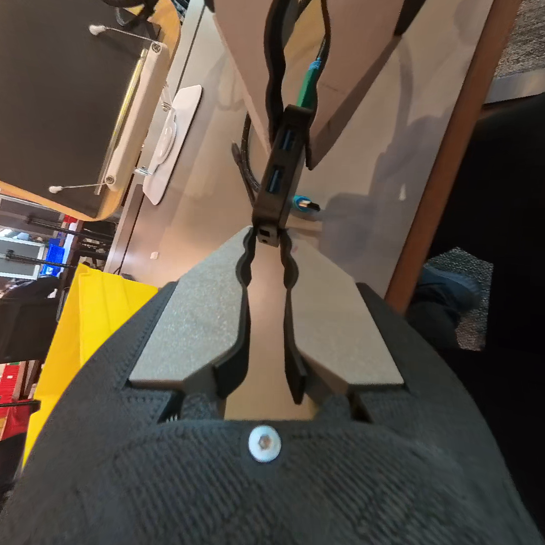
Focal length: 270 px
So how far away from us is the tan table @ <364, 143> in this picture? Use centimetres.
17.9cm
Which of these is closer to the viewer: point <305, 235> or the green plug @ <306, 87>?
The green plug @ <306, 87>
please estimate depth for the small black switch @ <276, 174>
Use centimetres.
11.8cm
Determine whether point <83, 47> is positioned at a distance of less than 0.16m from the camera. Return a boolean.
False
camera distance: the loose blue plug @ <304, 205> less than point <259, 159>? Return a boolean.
True
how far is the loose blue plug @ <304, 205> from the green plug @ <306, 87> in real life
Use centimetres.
7.7cm
